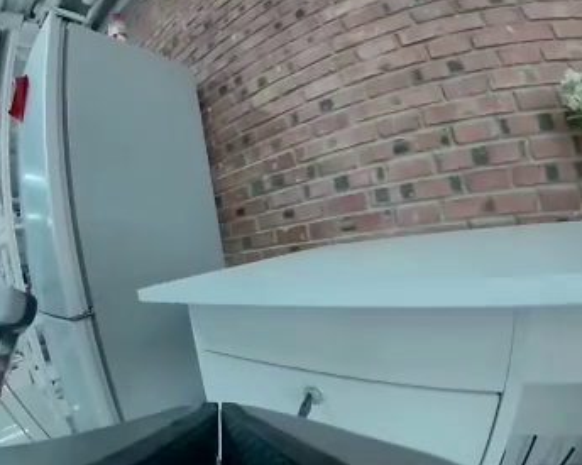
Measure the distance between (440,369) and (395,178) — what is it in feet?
1.976

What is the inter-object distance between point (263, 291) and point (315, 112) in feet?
2.418

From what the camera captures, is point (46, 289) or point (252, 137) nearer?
point (46, 289)

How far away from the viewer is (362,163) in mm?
728

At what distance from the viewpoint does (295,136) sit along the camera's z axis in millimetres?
812

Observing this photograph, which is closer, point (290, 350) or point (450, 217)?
point (290, 350)

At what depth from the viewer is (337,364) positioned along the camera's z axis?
0.653 ft

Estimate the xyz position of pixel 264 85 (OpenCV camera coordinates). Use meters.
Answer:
(-0.068, -0.505, 0.845)

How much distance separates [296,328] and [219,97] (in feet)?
3.222

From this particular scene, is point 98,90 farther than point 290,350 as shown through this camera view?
Yes

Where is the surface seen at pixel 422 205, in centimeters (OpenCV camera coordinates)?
(33.7, -7.4, 66.6)

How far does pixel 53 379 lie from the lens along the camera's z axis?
0.582 m

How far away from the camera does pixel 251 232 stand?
2.964 ft

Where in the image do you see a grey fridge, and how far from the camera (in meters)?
[117,242], 0.518 meters

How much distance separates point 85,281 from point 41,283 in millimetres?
250

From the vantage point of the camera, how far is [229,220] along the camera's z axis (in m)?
0.947

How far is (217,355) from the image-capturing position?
26.9cm

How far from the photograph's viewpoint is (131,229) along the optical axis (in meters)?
0.561

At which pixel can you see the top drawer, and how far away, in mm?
(349, 391), 195 mm
